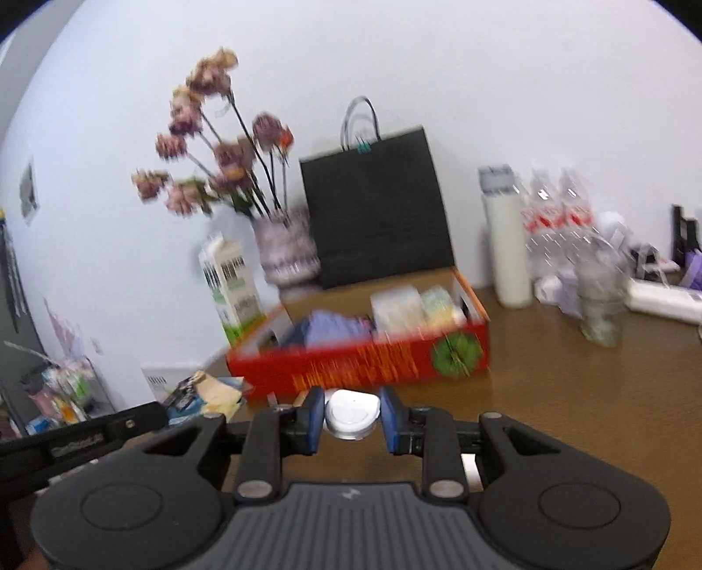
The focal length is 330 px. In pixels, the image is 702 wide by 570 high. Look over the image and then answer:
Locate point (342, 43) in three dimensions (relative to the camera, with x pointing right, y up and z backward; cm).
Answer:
(-2.2, 56.4, -51.0)

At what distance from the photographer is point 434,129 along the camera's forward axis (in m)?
0.55

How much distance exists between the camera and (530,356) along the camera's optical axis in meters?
0.35

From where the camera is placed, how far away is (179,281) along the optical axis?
0.87 m

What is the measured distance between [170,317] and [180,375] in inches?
8.74

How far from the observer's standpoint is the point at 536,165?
51.0cm

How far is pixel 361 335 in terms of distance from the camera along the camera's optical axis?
46.2 cm

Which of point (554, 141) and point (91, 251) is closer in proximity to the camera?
point (554, 141)

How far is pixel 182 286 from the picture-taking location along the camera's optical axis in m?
0.88

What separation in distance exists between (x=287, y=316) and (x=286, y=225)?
0.567 ft

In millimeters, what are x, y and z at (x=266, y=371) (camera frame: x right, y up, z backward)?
(-106, -70, -382)

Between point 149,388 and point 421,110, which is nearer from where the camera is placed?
point 421,110

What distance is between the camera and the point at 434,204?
0.50 metres

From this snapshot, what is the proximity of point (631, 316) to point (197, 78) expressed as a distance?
71.6cm

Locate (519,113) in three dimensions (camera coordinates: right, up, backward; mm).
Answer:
(317, 383, -480)

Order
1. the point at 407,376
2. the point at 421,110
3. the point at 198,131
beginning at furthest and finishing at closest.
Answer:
the point at 421,110 > the point at 198,131 > the point at 407,376

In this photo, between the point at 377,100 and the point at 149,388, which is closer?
the point at 377,100

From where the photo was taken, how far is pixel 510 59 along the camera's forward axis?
436mm

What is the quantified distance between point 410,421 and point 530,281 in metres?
0.48

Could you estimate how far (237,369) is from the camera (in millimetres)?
389

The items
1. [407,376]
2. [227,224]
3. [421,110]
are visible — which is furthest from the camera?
[227,224]

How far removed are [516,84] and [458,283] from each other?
42.7 cm

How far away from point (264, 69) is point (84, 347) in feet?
5.08
